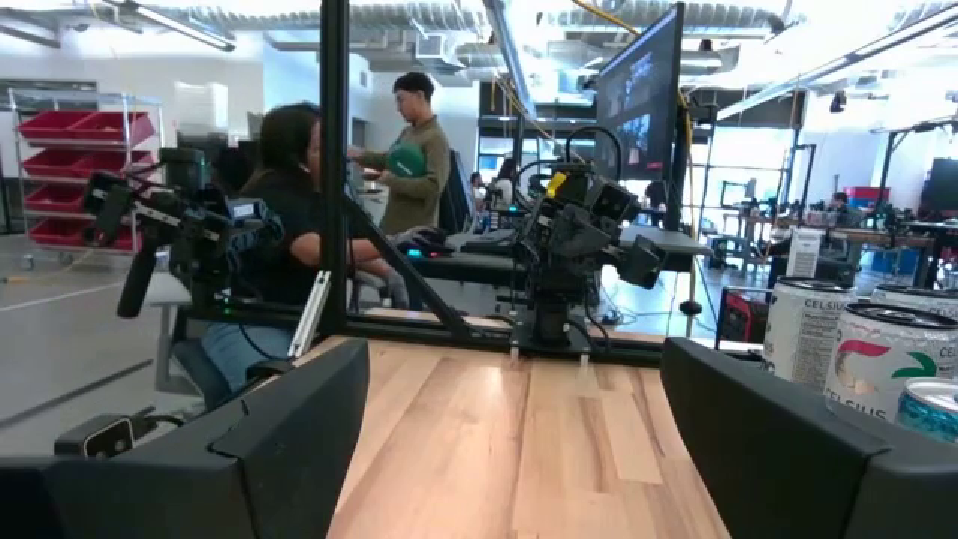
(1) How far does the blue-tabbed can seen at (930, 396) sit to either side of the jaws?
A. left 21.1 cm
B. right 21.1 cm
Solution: B
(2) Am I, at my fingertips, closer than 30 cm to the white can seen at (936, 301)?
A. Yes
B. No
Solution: B
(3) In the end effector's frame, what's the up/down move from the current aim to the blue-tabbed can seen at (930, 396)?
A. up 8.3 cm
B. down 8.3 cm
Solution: B
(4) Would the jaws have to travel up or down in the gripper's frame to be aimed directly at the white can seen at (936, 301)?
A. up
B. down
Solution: B
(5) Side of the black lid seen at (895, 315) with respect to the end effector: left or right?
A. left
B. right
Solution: B
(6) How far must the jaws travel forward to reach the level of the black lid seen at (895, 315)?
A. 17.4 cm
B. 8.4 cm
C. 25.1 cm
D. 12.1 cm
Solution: A
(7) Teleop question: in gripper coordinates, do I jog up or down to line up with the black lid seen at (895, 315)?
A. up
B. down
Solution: B
